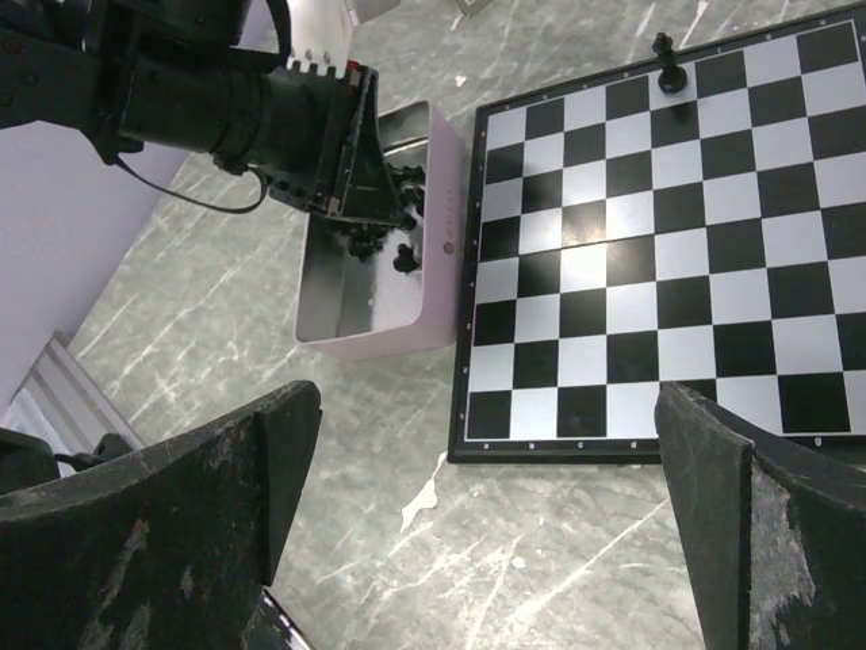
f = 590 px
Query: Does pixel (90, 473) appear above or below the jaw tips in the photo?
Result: below
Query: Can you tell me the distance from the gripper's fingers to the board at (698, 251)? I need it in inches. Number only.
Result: 9.8
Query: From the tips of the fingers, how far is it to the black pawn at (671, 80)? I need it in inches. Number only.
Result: 13.0
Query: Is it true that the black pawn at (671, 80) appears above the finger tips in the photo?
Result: yes
